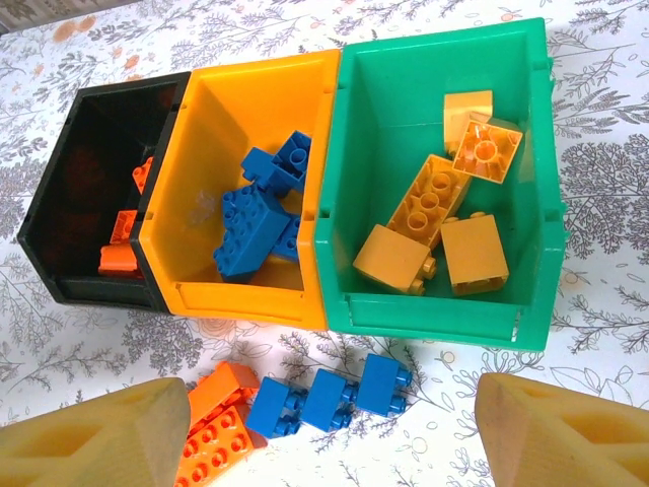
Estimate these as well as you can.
[request] Looking from the camera, on which side of the orange lego located at 474,253 would you fail to find the red-orange lego located at 224,441, right or left?
[1] right [2] left
[reply] 1
[request] If the orange lego located at 474,253 stays put and the red-orange lego located at 224,441 is nudged so they separate, which way is the red-orange lego located at 224,441 nudged, right or left, as the camera sees it?
[1] left [2] right
[reply] 1
